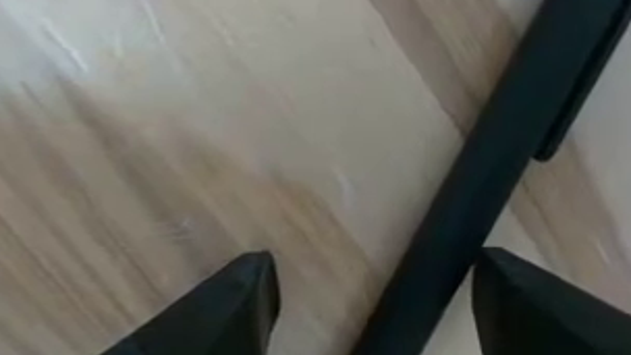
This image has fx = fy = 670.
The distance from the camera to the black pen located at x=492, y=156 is 10.2 centimetres.
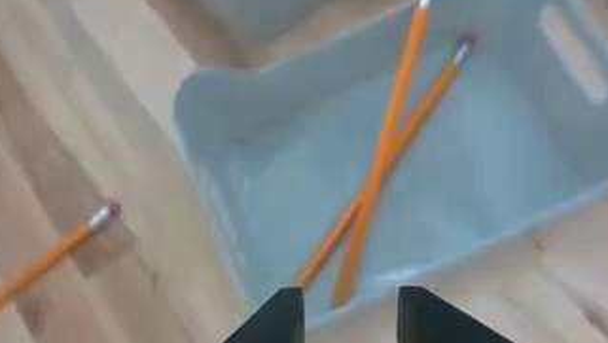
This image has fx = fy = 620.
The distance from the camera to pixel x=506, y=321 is 32.1 centimetres.
